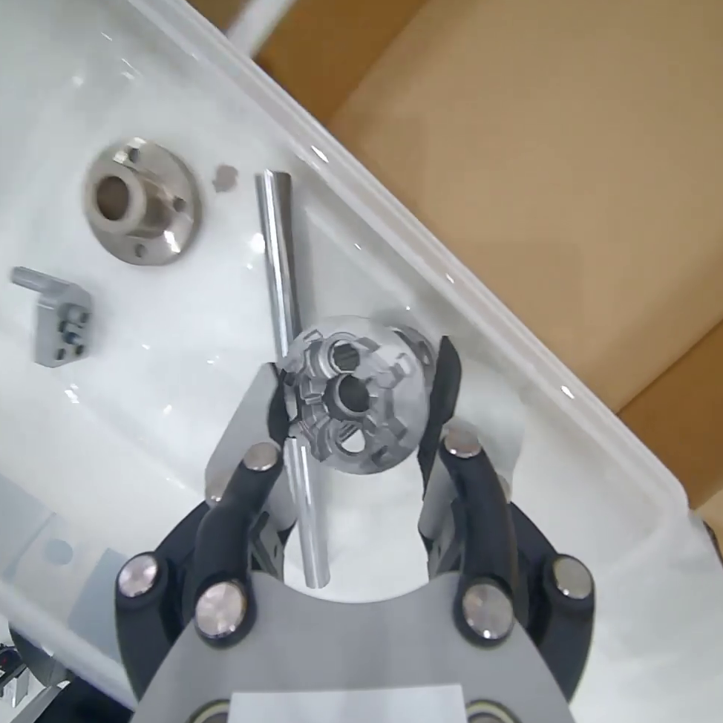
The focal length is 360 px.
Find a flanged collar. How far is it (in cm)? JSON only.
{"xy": [139, 205], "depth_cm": 15.1}
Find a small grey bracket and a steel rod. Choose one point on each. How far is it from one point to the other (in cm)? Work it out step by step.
Small grey bracket: pixel (59, 318), depth ≈ 17.0 cm
Steel rod: pixel (277, 255), depth ≈ 16.3 cm
Gap in the image plane ≈ 11.5 cm
Depth gap = 17.0 − 16.3 = 0.7 cm
Total distance = √(gap in the image plane² + depth gap²) = √(11.5² + 0.7²) = 11.5 cm
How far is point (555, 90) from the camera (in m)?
0.163
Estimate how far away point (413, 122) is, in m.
0.172
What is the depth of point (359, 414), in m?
0.120
